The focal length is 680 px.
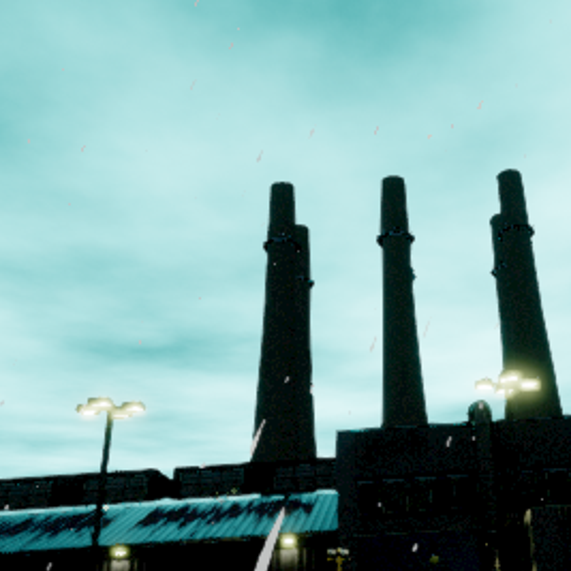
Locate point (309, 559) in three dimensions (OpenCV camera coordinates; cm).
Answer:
(170, 1579, 3897)

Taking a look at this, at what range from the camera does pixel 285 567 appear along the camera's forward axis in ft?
128

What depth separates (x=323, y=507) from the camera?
1476 inches

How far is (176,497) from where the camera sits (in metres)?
45.1

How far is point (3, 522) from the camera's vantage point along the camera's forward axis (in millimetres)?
42167

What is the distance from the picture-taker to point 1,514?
44.8m

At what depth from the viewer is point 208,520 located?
37.7 metres

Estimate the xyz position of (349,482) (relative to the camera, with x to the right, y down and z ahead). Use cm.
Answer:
(338, 976, 3292)

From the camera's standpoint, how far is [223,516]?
3818 centimetres

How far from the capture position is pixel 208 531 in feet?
118

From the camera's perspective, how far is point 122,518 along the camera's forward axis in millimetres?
40136
